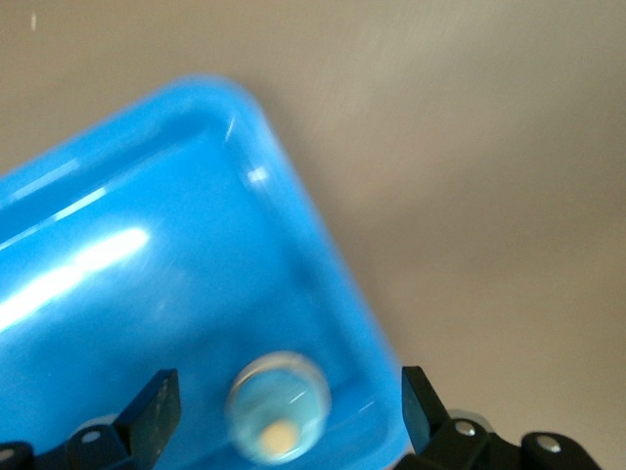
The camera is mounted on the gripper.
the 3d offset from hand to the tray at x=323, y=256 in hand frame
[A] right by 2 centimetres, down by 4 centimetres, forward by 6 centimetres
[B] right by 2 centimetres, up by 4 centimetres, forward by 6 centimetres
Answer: B
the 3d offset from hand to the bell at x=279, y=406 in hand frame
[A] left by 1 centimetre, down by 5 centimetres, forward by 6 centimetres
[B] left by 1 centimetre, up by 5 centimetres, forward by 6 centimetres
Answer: A
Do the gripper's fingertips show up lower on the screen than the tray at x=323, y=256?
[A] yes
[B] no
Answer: A
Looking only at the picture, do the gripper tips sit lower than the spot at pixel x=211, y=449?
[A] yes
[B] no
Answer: B
